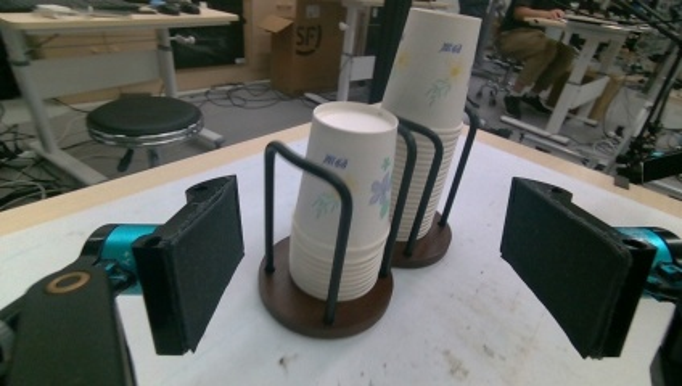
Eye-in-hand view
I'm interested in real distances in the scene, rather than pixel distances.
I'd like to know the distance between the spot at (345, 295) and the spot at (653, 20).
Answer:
~165.7 centimetres
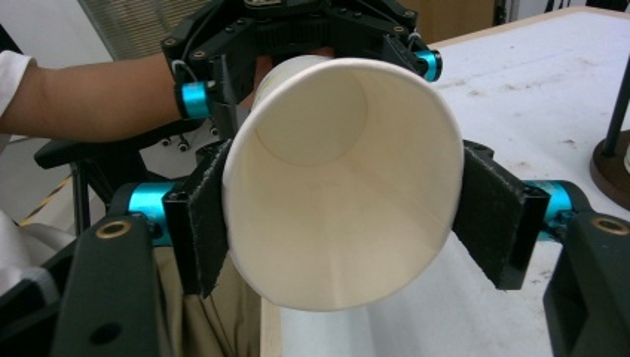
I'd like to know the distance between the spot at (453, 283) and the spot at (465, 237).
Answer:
~11.8 centimetres
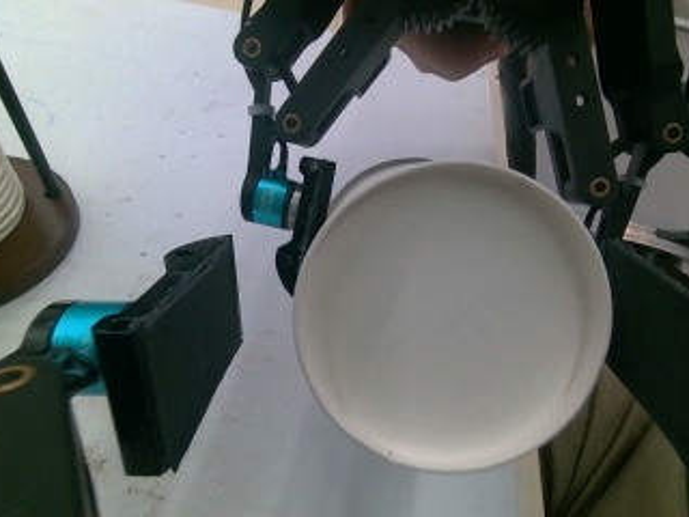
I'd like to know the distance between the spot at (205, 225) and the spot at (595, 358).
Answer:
~23.4 centimetres
